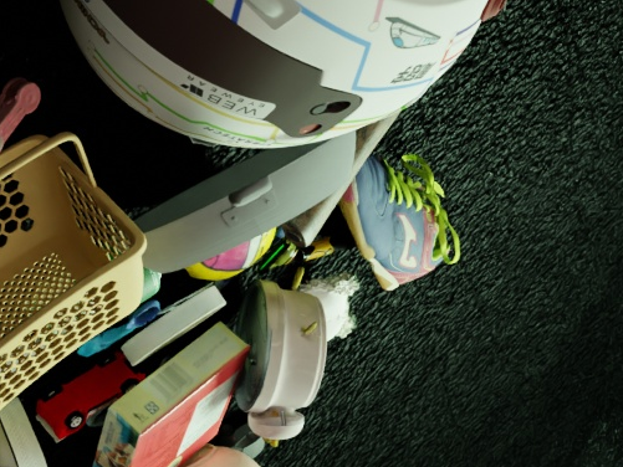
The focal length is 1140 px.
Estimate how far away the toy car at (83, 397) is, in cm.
94.5
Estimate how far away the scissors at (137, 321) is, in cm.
92.5
